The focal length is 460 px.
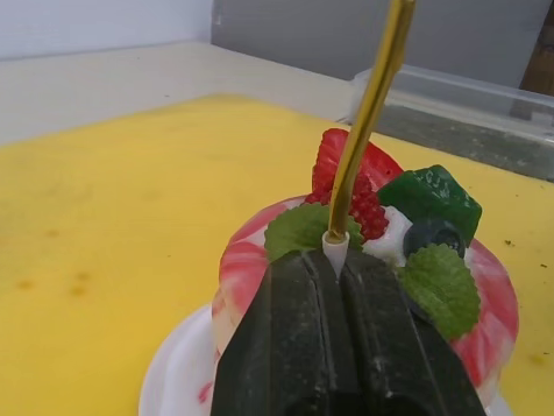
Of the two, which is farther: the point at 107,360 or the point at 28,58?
the point at 28,58

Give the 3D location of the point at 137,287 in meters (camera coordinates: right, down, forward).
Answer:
(-0.062, 0.035, 0.201)

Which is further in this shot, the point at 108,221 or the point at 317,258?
the point at 108,221

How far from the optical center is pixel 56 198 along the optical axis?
25.9 centimetres

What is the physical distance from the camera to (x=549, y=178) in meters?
0.387

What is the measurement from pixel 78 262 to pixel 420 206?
0.531ft

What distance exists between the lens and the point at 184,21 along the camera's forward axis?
806 mm

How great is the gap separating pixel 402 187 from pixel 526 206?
0.844ft

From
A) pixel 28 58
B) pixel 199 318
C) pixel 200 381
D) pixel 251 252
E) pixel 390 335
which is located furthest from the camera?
pixel 28 58

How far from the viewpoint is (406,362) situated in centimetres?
6.1

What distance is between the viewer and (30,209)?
24.5cm

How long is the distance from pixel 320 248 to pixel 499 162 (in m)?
0.355

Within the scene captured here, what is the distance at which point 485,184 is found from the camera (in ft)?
1.166

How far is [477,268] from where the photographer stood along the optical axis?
11.9 cm

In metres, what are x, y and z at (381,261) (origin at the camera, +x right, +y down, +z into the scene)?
(0.020, 0.010, 0.088)

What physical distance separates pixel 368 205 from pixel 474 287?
0.098 ft

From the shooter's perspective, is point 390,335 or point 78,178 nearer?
point 390,335

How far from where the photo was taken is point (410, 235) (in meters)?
0.105

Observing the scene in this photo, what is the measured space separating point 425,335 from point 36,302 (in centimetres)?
17.0

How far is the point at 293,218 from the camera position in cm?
10.9

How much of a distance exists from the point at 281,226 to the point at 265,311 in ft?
0.149

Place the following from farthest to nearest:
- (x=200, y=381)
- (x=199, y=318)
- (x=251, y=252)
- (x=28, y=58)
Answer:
(x=28, y=58) → (x=199, y=318) → (x=200, y=381) → (x=251, y=252)

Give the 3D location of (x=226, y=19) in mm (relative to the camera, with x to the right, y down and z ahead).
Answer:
(-93, -345, 850)
